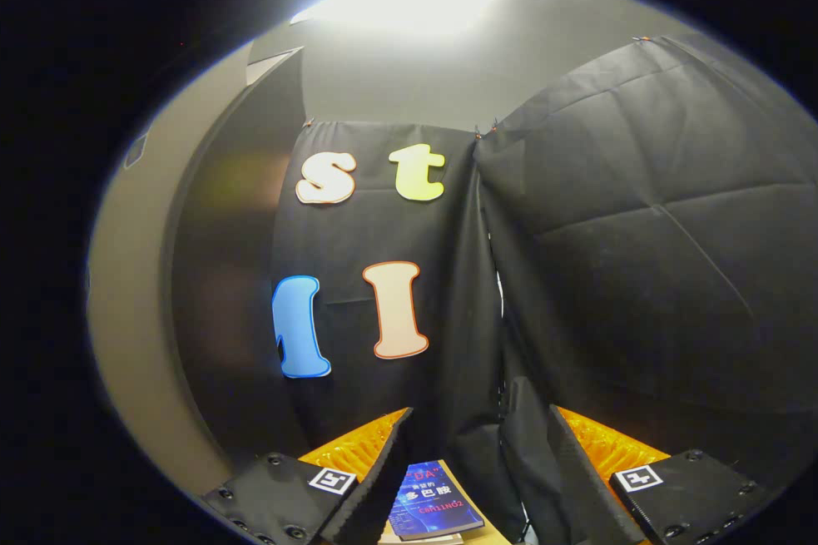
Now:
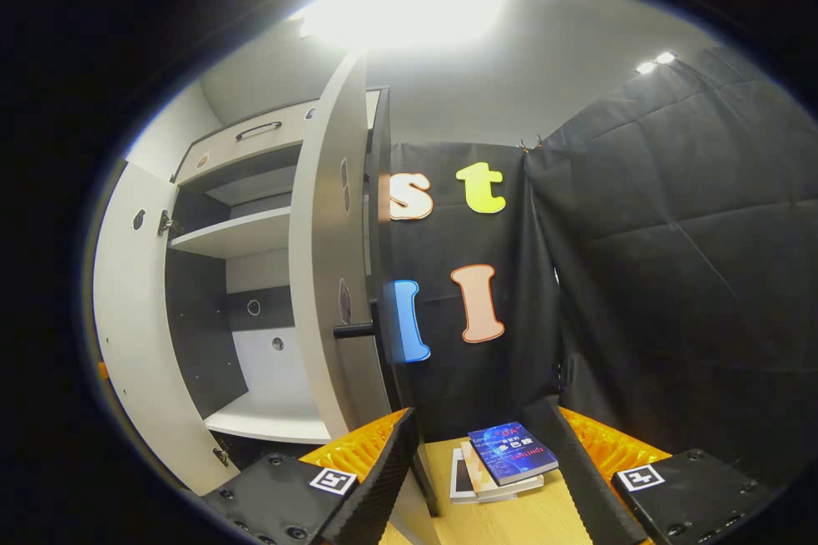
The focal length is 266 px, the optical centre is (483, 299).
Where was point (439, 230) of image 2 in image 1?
[356, 219]
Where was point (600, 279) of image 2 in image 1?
[550, 285]
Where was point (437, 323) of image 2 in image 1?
[340, 331]
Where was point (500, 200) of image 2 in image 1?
[438, 187]
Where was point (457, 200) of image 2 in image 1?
[384, 184]
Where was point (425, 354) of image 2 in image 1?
[324, 368]
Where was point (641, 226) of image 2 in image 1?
[610, 211]
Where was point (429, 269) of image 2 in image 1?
[337, 264]
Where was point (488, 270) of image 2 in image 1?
[411, 269]
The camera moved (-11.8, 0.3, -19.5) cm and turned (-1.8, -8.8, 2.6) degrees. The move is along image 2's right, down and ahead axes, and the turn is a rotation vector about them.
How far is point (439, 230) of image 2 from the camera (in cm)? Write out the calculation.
In image 1: (356, 219)
Lens distortion: too large to triangulate
Estimated depth: about 93.7 cm
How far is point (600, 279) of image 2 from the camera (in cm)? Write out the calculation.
In image 1: (550, 285)
Lens distortion: too large to triangulate
Estimated depth: about 78.2 cm
